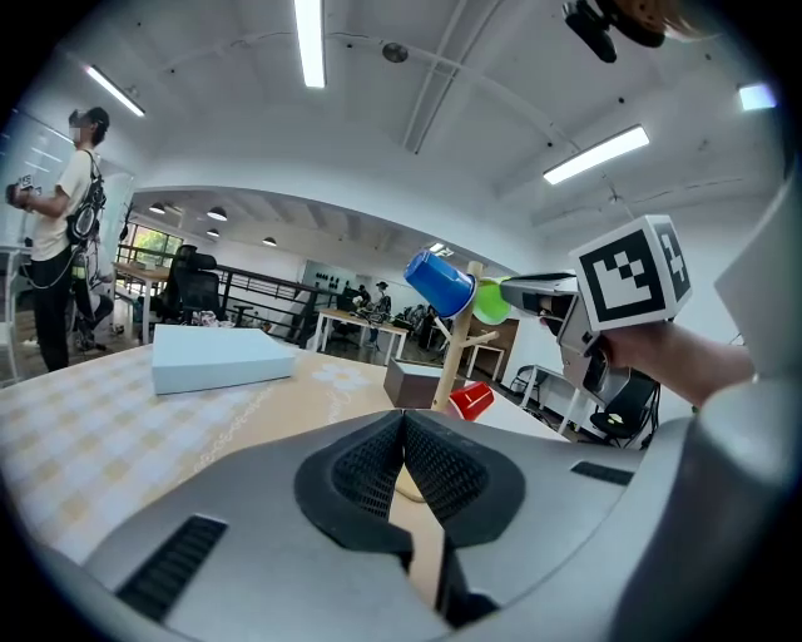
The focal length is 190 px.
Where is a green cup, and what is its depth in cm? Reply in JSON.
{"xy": [490, 300], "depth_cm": 25.5}
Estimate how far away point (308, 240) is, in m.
4.64
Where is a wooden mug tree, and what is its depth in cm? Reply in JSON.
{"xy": [453, 359], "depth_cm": 27.5}
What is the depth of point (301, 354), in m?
0.65
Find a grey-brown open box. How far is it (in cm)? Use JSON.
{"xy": [407, 384], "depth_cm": 47.2}
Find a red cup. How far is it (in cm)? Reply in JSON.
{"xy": [470, 399], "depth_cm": 28.3}
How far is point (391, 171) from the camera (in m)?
2.55
